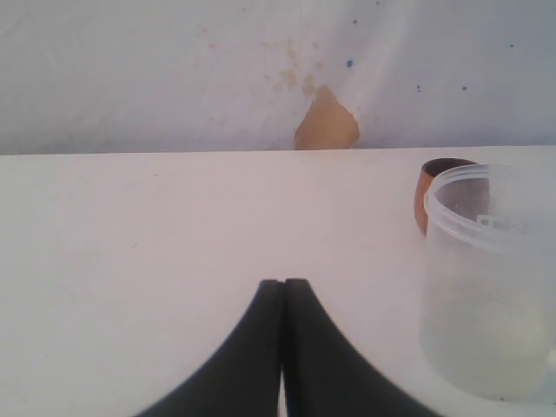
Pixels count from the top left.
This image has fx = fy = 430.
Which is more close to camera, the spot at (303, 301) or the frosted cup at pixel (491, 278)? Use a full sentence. From the camera's viewpoint, the closer of the spot at (303, 301) and the frosted cup at pixel (491, 278) is the spot at (303, 301).
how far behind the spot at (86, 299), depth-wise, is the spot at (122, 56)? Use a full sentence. Behind the spot at (86, 299), at a greater camera distance, sits the spot at (122, 56), by 29.7cm.
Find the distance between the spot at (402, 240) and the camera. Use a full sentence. The spot at (402, 240) has a depth from the camera of 47.3cm.
